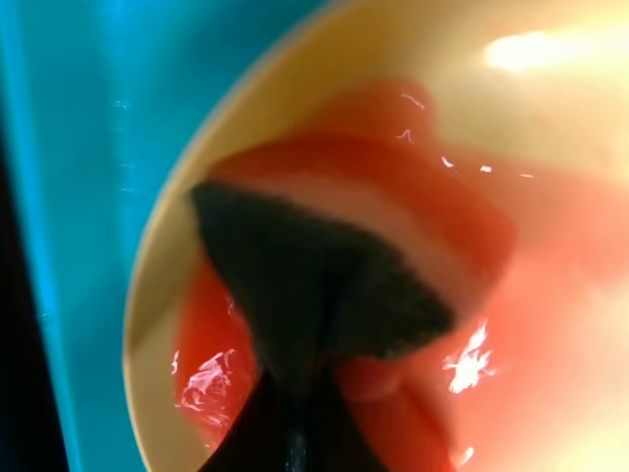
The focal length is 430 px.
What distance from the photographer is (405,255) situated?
0.313 feet

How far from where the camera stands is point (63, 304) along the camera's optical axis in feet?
0.33

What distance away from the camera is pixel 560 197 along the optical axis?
93 mm

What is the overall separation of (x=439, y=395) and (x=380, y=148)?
65 millimetres

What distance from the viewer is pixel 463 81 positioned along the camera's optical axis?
0.09 metres

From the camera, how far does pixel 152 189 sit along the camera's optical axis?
0.322 feet

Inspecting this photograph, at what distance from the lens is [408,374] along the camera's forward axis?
107 mm

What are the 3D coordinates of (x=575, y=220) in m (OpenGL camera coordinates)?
(0.056, 0.003, -0.094)

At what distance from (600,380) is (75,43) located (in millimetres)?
142

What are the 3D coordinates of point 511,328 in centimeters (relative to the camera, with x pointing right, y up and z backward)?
(4.8, -2.2, -10.5)

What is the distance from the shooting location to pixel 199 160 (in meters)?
0.09

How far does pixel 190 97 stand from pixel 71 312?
0.06 m

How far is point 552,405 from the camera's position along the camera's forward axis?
0.359 ft

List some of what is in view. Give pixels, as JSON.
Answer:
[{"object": "dark sponge", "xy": [320, 281]}, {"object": "plate", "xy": [156, 302]}]

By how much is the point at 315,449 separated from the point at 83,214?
0.241 feet
